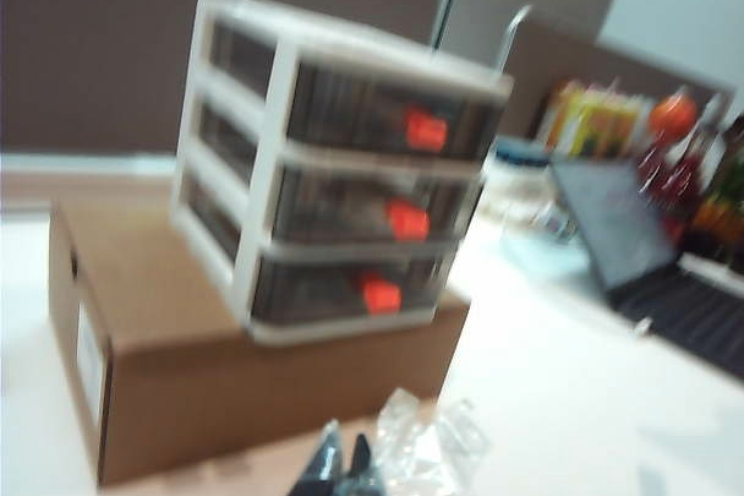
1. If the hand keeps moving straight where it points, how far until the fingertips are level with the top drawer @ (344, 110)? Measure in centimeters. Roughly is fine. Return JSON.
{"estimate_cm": 20}
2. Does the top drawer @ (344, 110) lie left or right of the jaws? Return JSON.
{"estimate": "left"}
